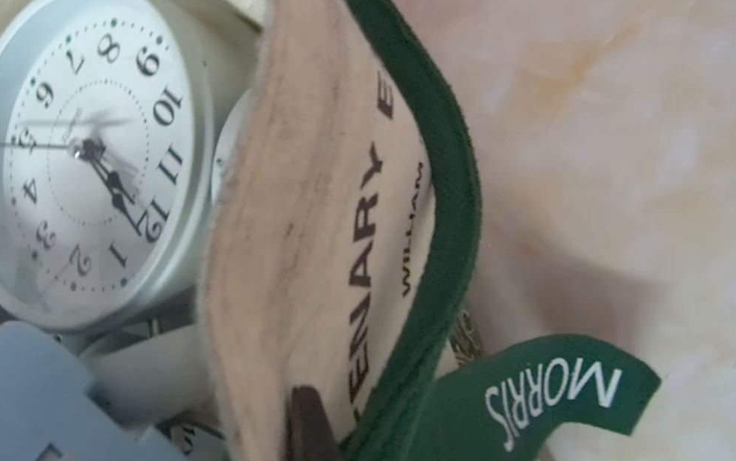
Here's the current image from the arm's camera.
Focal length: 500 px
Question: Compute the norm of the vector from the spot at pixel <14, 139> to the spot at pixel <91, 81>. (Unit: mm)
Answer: about 39mm

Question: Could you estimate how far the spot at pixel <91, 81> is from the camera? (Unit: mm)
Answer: about 151mm

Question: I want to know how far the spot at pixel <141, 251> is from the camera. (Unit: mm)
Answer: about 151mm

